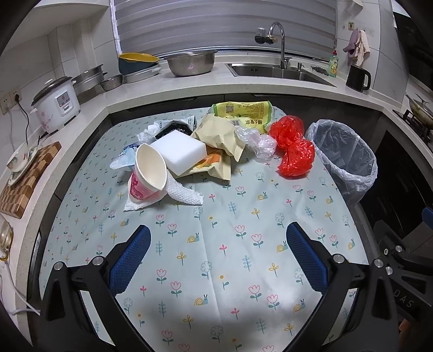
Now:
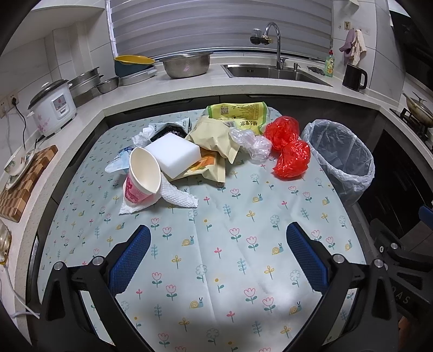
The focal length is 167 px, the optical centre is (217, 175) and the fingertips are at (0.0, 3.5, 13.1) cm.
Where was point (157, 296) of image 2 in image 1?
[162, 293]
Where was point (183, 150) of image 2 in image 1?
[189, 147]
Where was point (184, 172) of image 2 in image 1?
[190, 170]
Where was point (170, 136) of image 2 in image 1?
[175, 134]
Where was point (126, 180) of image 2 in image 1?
[131, 176]
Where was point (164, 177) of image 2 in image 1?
[170, 174]
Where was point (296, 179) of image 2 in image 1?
[300, 178]
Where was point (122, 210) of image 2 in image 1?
[127, 207]
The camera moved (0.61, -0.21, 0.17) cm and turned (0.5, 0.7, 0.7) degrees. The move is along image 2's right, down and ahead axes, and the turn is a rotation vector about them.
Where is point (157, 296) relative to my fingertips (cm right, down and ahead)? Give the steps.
In image 1: (162, 293)
Lens distortion: too large to triangulate
Estimated depth ≈ 17.9 cm
Right of the camera ≈ -8.3 cm
Down from the camera ≈ 17.0 cm
From the fingertips = (right, down, depth) - fingertips = (-8.3, 17.0, 17.9) - (0.0, 3.5, 13.1) = (-8.3, 13.5, 4.8) cm
If I closed now, would that point be between the fingertips? no
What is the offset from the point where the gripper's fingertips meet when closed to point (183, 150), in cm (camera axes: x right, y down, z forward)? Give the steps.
In image 1: (189, 147)
Lens distortion: small
With the camera's turn undone = (189, 147) rotated by (-0.5, -0.7, -0.7) degrees = (187, 149)
Parallax in x = 187 - 183 = 4 px, too small to triangulate
Estimated depth ≈ 28.6 cm
Right of the camera = (x - centre x) * depth / focal length = (183 - 217) * 28.6 / 167 = -5.8 cm
Down from the camera = (y - centre y) * depth / focal length = (150 - 175) * 28.6 / 167 = -4.3 cm
From the fingertips = (right, down, depth) - fingertips = (-5.8, -4.3, 28.6) - (0.0, 3.5, 13.1) = (-5.8, -7.8, 15.5) cm
If I closed now, would that point be between the fingertips? no
